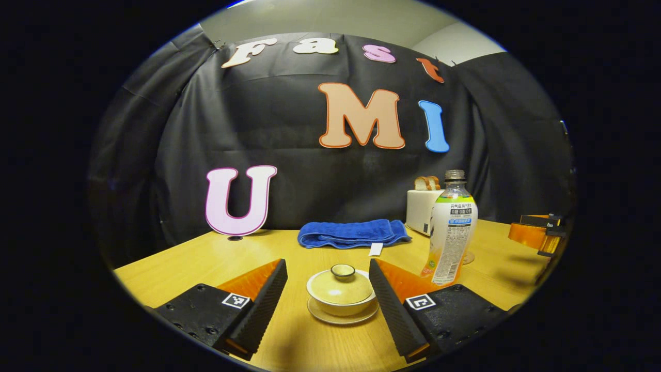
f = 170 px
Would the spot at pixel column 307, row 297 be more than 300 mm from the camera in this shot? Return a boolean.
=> false
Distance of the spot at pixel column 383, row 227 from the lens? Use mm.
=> The range from the camera to the spot at pixel column 383, row 227 is 529 mm.
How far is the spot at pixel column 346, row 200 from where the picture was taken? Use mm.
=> The distance from the camera to the spot at pixel column 346, row 200 is 625 mm.
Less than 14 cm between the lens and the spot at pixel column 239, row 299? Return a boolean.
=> true
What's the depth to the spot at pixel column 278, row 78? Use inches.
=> The range from the camera to the spot at pixel column 278, row 78 is 21.2 in.
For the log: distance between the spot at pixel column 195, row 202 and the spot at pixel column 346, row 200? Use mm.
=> The distance of the spot at pixel column 195, row 202 from the spot at pixel column 346, row 200 is about 625 mm.
